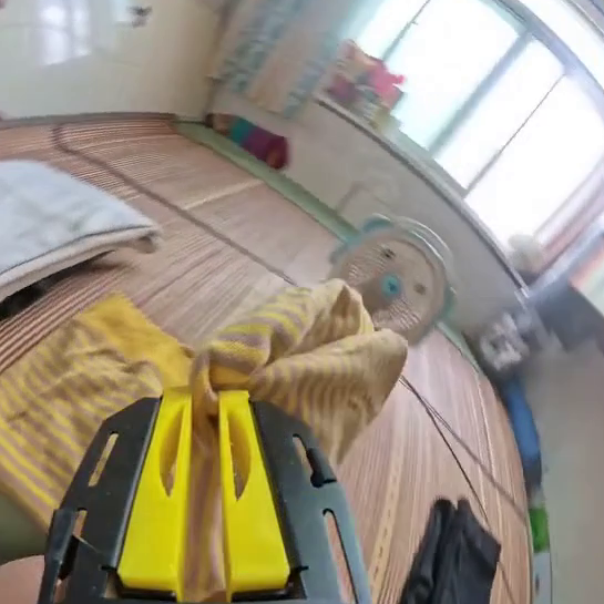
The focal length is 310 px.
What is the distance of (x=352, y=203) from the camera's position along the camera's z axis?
1778 millimetres

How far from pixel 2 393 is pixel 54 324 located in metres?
0.15

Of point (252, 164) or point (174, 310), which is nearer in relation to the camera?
point (174, 310)

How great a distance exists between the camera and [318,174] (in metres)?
1.75

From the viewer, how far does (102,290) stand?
46.8 centimetres

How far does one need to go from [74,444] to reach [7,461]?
82mm

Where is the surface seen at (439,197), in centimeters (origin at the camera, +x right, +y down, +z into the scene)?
(76.4, -59.6, 167.9)

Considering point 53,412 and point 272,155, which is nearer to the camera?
point 53,412

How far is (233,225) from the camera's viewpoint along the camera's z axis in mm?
930

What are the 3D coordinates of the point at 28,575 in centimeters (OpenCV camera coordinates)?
(-22.0, 21.5, 11.4)

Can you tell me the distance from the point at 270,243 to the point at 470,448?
92.5 cm

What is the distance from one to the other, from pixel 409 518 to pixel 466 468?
1.336ft

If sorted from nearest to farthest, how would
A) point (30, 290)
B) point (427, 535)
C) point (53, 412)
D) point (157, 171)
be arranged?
point (53, 412), point (30, 290), point (427, 535), point (157, 171)

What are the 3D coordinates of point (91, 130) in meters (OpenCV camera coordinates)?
(-0.679, -0.682, 0.901)

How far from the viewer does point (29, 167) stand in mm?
454

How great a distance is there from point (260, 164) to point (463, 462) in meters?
1.62

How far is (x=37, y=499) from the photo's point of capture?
18.6cm

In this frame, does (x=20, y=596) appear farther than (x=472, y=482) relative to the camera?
No

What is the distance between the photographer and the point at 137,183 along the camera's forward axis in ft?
2.71

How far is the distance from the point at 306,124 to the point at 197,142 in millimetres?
593

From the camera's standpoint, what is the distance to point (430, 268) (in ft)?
2.58

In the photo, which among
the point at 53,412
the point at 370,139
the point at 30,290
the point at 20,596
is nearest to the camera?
the point at 20,596

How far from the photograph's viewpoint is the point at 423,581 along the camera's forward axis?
406mm
